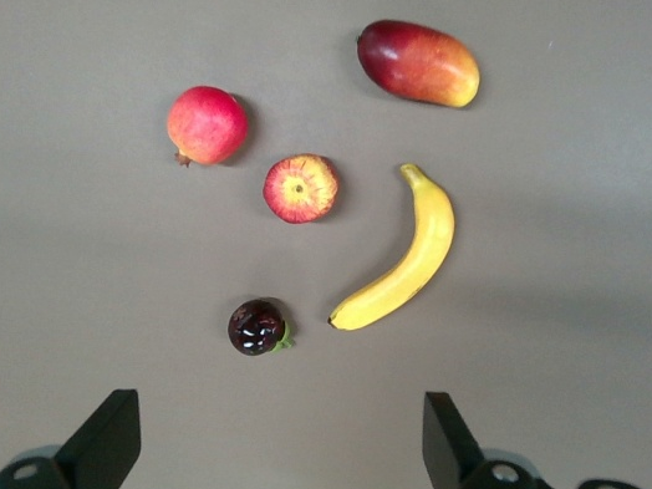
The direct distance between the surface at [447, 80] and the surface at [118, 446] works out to 414 millimeters.
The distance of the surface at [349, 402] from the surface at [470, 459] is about 472 millimeters.
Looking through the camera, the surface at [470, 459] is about 117 millimeters away.
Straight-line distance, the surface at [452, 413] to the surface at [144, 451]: 596 millimeters.
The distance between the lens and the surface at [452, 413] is 135 millimeters.
